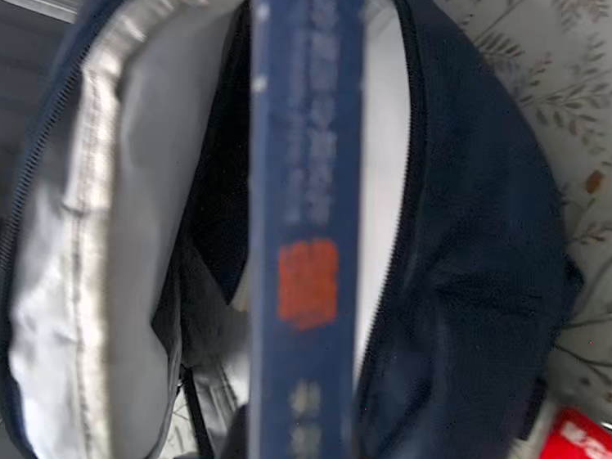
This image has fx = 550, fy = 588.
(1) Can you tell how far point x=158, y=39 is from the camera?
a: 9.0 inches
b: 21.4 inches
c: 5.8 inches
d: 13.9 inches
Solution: c
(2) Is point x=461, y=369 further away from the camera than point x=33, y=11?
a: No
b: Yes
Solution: a
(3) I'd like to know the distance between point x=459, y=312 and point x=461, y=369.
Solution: 0.7 inches
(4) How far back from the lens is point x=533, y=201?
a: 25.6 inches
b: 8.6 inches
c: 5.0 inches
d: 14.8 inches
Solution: b
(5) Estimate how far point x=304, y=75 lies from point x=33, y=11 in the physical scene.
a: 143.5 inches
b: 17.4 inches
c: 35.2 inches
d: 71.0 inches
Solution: c
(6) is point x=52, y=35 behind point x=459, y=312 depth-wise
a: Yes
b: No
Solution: a
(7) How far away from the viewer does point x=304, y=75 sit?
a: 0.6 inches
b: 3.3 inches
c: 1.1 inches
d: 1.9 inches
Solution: d
